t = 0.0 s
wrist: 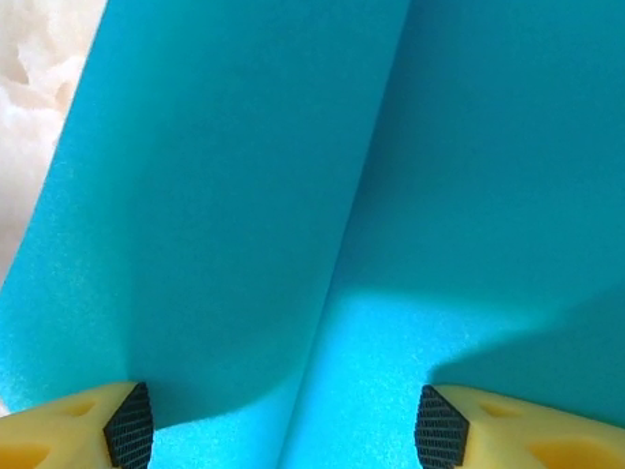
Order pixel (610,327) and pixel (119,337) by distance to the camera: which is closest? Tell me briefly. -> Pixel (610,327).
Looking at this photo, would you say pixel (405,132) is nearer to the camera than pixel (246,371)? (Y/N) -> Y
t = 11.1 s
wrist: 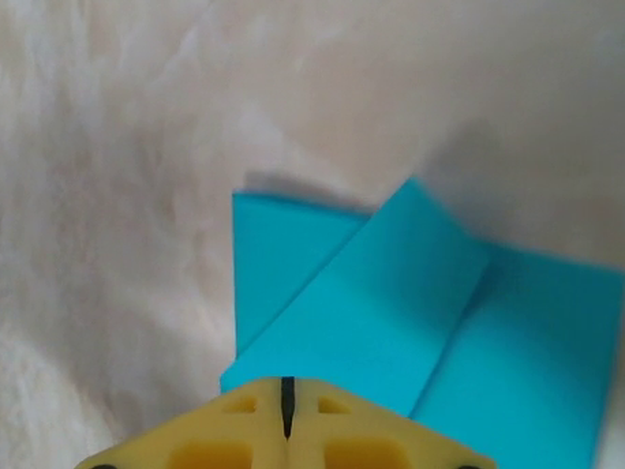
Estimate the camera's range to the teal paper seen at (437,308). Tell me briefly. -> Roughly 11.1 centimeters.
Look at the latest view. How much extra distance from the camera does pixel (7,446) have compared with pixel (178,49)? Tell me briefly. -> Something like 23.9 centimeters.
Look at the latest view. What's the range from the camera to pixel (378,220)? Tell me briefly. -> 11.9 centimeters or so.
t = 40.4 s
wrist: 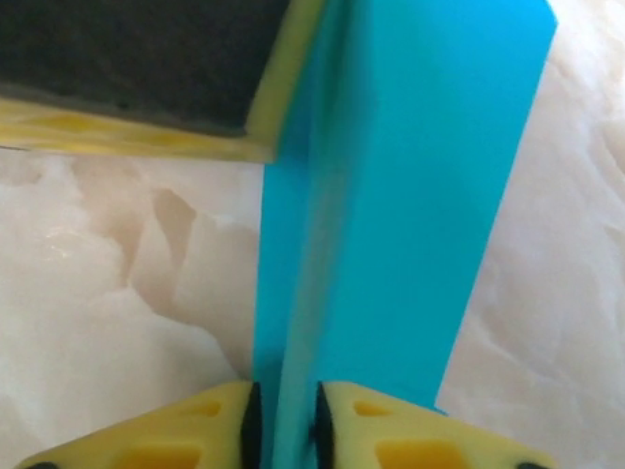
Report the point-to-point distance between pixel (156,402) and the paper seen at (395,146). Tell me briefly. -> Straight line: 7.4 centimeters.
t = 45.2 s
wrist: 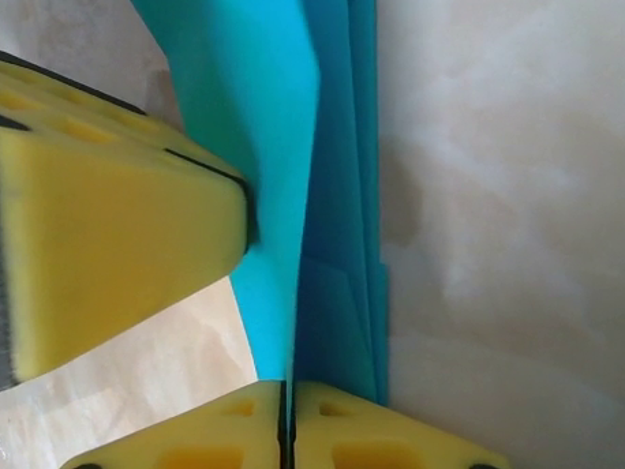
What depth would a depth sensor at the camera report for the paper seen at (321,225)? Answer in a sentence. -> The depth is 8.6 centimeters.
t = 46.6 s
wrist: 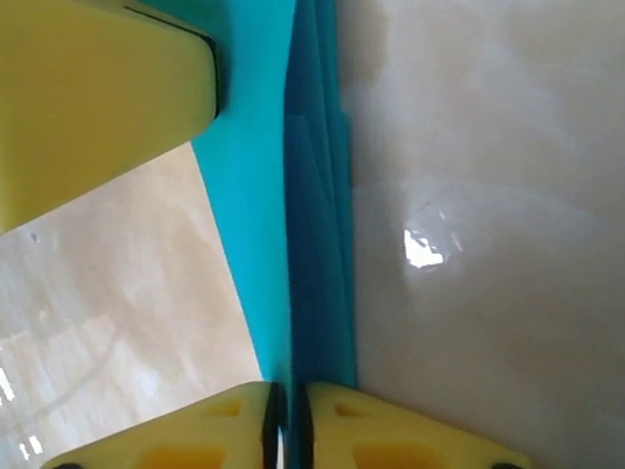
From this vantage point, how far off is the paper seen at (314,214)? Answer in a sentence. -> It's 8.0 centimeters away.
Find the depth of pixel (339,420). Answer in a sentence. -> It's 7.6 centimeters away.
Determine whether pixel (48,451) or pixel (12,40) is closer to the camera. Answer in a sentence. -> Pixel (12,40) is the nearer one.
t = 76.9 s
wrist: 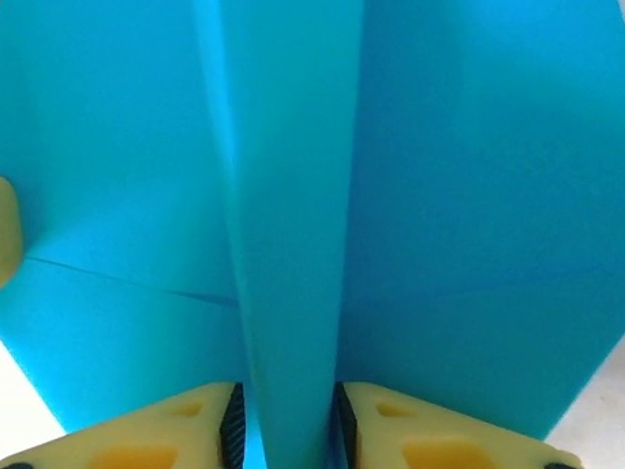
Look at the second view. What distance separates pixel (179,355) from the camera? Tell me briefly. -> About 19.5 centimeters.
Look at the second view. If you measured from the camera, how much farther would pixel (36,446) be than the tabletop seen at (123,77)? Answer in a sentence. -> Pixel (36,446) is farther by 15.2 centimeters.
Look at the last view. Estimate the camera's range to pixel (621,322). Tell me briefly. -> 10.0 centimeters, roughly.
